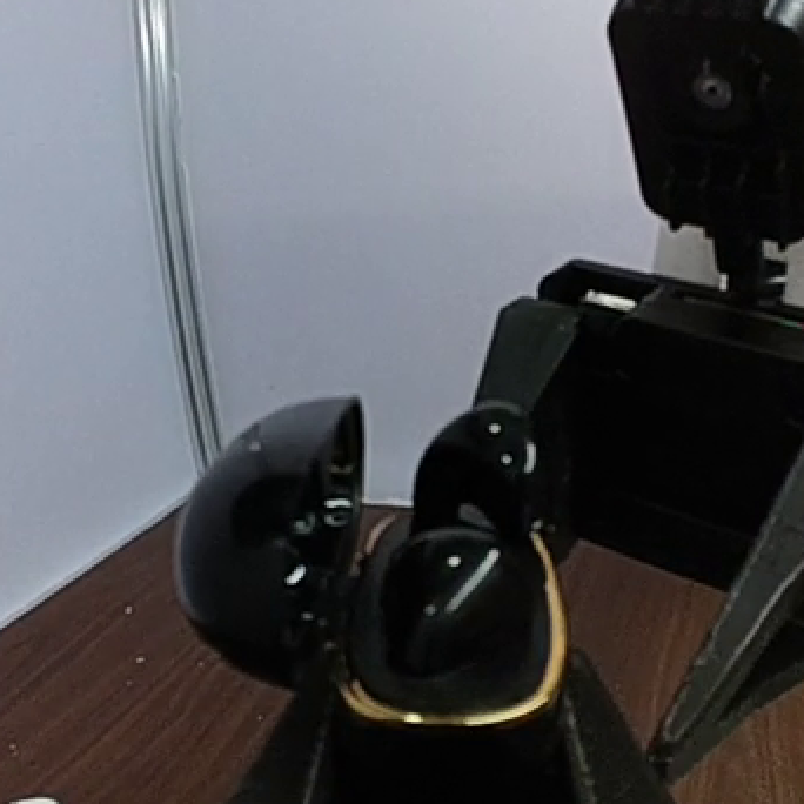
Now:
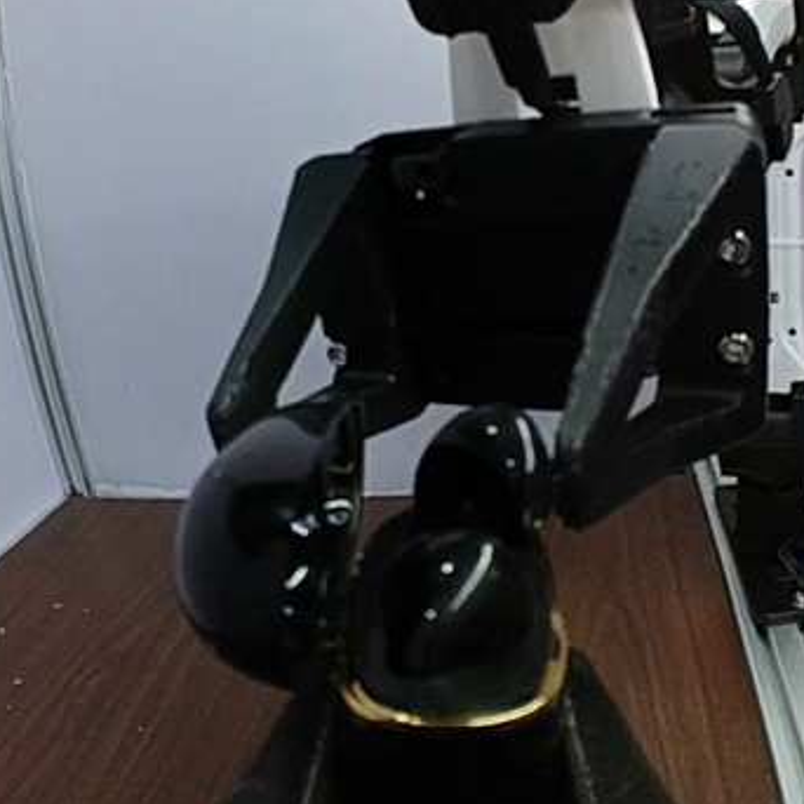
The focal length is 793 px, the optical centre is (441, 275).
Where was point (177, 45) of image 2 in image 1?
[347, 57]
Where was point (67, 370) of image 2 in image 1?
[215, 364]
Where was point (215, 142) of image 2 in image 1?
[380, 153]
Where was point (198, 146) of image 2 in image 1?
[363, 157]
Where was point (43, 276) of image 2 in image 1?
[199, 272]
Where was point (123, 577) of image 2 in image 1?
hidden
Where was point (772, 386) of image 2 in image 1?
out of view
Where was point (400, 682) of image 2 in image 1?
on the gripper
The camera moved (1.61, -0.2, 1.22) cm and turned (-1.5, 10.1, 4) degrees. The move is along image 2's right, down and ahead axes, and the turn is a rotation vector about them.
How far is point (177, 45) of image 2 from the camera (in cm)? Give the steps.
Match in image 1: (347, 57)
Lens distortion: too large to triangulate
Depth ≈ 78.1 cm
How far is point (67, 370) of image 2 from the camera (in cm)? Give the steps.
Match in image 1: (215, 364)
Lens distortion: too large to triangulate
Depth ≈ 88.5 cm
